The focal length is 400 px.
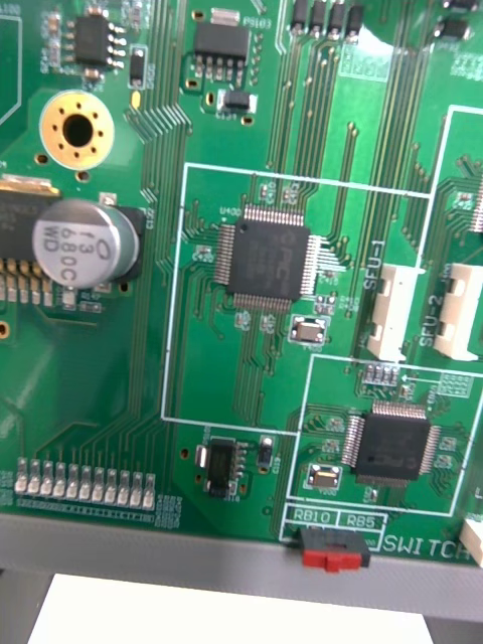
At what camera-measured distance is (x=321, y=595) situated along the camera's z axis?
0.066 metres

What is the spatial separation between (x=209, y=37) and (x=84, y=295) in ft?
0.120

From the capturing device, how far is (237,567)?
0.065 meters

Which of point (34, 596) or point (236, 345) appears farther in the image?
point (34, 596)

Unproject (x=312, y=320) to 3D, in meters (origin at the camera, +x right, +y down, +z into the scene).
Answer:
(0.011, 0.000, 0.056)

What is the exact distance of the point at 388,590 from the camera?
65mm

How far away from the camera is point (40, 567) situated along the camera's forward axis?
0.214 ft

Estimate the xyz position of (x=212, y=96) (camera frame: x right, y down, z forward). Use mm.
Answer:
(-3, -29, 50)

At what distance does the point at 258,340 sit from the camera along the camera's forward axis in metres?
0.056

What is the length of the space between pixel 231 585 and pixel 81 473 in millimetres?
31

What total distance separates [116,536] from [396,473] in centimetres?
4.6

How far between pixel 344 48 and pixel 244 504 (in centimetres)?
6.5

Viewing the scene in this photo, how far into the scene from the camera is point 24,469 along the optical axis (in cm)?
6.1

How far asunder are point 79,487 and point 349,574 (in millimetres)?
46

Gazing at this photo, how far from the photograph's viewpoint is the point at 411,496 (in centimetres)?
6.1

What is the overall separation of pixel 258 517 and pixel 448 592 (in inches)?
1.37

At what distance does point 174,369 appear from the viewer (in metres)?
0.057

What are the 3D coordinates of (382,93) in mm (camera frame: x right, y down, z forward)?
(19, -29, 50)

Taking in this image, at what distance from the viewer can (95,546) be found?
0.064 m
